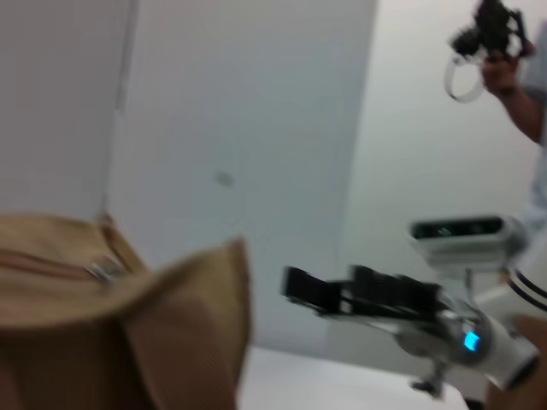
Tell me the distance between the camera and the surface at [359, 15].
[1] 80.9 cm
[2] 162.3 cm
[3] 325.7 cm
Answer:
[1] 80.9 cm
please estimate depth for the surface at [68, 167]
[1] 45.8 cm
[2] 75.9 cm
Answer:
[2] 75.9 cm
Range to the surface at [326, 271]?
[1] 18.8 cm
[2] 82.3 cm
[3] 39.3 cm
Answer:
[2] 82.3 cm
